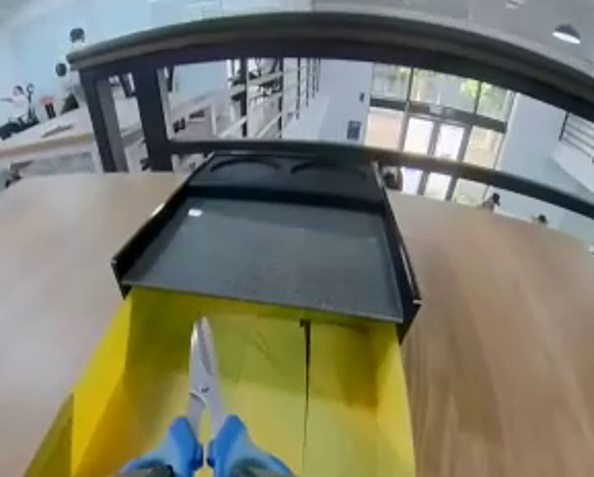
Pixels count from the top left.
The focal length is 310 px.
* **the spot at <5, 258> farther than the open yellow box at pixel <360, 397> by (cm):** 9.8
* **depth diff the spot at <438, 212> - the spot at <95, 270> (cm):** 17.1
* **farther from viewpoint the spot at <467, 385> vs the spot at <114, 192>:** spot at <114, 192>
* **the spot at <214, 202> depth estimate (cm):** 30.5
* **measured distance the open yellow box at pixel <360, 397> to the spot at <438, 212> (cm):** 33.6
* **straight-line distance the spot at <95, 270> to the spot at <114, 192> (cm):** 23.2
